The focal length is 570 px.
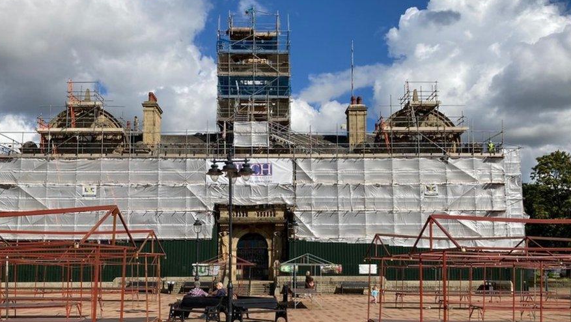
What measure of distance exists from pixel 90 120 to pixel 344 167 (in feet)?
58.8

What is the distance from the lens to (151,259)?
1270 inches

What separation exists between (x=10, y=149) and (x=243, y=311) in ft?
82.4

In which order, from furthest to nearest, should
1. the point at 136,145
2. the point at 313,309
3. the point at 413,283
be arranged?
1. the point at 136,145
2. the point at 413,283
3. the point at 313,309

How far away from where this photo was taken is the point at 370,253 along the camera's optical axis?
30.8 meters

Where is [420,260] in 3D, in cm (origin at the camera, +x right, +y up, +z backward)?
(246, -181, -1036)

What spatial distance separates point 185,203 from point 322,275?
9.21m

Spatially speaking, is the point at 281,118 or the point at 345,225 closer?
the point at 345,225

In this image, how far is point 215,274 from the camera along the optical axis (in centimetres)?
3017

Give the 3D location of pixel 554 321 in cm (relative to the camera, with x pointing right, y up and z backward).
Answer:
(851, -506, -1800)

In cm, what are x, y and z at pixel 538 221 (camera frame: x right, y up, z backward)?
(456, -108, -1024)

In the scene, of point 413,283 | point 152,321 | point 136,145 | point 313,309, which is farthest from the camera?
point 136,145

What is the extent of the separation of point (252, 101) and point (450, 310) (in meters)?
22.2

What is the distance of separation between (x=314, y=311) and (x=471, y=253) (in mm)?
10289

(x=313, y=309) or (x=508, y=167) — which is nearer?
(x=313, y=309)

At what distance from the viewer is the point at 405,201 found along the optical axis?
33819 millimetres

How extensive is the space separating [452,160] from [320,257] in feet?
33.9

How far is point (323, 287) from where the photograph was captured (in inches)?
1141

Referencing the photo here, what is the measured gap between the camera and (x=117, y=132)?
35917 mm

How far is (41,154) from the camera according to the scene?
34.4m

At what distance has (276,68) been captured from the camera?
42.2 m

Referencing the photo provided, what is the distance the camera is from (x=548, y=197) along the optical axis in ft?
139

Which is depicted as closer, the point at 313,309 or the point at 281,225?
the point at 313,309
